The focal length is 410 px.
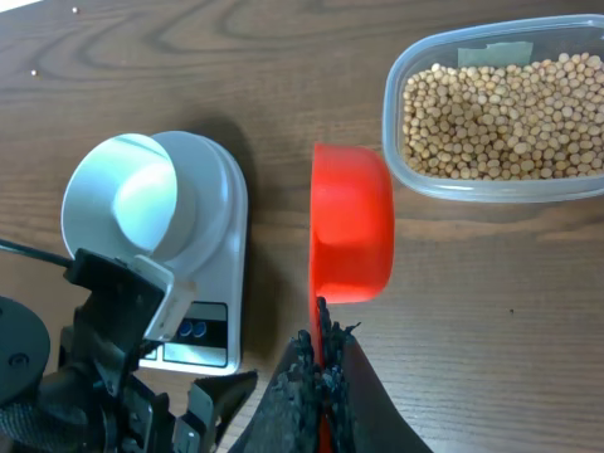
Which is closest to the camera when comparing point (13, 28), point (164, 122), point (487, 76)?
point (487, 76)

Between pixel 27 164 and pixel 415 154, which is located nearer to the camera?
pixel 415 154

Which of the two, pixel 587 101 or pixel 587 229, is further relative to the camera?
pixel 587 229

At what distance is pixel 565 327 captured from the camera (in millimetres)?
282

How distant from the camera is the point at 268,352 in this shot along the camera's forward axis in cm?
35.5

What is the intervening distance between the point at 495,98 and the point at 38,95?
54.5 cm

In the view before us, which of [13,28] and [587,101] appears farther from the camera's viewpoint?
[13,28]

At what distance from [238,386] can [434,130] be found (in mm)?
225

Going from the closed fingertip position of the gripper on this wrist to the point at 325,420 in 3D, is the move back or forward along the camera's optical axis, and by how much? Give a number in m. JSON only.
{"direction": "back", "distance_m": 0.029}

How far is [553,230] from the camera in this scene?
29.6 cm

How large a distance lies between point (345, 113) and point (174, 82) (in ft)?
0.676

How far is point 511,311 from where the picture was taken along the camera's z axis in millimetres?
297

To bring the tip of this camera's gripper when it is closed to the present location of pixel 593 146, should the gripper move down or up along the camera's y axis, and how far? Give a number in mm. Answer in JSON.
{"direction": "up", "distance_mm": 85}

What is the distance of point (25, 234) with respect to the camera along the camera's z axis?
0.487 meters

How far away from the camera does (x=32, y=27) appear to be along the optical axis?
0.565 meters

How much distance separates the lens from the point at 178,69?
0.456 metres

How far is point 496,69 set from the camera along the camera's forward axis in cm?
28.8

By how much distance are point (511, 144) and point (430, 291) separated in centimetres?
12.4

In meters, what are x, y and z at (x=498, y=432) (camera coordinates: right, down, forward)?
(0.140, 0.146, 0.285)

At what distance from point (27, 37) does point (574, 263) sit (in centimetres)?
70.1

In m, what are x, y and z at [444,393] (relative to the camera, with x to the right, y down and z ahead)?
(0.107, 0.124, 0.301)

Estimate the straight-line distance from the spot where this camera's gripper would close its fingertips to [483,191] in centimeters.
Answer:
19.8

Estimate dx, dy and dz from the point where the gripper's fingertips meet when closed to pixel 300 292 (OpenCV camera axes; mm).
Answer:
(-3, 23, 261)

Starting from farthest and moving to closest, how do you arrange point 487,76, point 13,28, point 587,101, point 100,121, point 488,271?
point 13,28
point 100,121
point 488,271
point 487,76
point 587,101

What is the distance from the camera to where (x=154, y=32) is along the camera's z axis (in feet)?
1.576

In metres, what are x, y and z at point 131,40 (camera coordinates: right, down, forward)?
(-0.205, -0.223, 0.491)

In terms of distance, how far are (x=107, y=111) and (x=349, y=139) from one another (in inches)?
11.75
